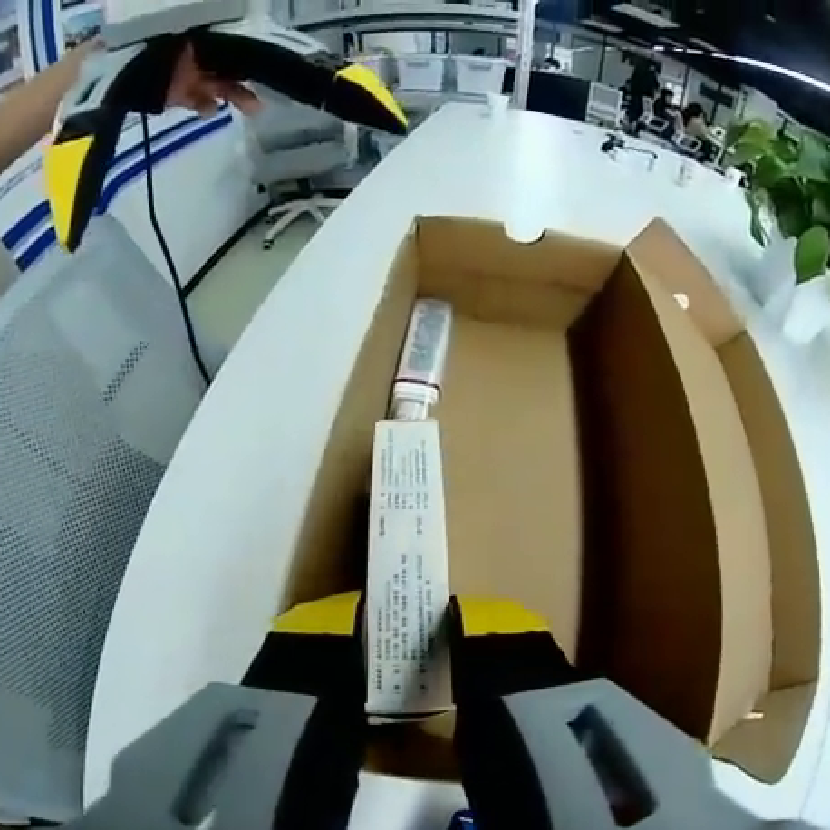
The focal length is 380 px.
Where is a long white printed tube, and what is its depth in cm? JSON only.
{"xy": [408, 526], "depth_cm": 13.3}
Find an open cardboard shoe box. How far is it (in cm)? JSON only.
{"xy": [698, 508], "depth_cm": 12.4}
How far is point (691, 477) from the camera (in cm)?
13.3
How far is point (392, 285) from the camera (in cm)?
20.1
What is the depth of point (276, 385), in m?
0.27
